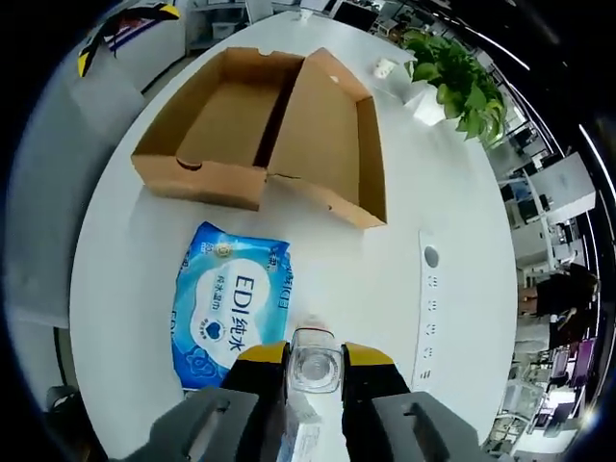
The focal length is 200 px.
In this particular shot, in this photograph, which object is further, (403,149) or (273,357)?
(403,149)

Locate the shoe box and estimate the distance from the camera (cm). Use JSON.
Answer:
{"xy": [264, 135], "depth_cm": 27.5}

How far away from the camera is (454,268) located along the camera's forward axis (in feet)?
1.137

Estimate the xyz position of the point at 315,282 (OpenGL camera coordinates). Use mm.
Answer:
(-1, -43, -250)

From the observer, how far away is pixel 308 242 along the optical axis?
10.23 inches

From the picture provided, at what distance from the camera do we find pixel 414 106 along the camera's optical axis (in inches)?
17.03

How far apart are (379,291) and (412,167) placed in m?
0.275

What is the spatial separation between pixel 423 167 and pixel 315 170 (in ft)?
1.016

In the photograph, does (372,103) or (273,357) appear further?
(372,103)

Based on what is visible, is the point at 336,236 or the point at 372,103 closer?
the point at 336,236

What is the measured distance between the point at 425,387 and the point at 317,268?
0.989ft

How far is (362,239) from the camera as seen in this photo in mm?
287

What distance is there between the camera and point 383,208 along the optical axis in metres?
0.257

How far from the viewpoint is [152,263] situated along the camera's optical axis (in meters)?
0.189

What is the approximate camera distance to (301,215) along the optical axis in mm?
266

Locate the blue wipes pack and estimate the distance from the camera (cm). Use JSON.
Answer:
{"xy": [231, 307], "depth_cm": 17.6}

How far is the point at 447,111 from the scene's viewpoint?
1.139 feet

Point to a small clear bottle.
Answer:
(313, 364)

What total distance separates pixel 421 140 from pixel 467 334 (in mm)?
485

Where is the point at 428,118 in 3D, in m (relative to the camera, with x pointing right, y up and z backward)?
(0.333, 0.382, -0.443)
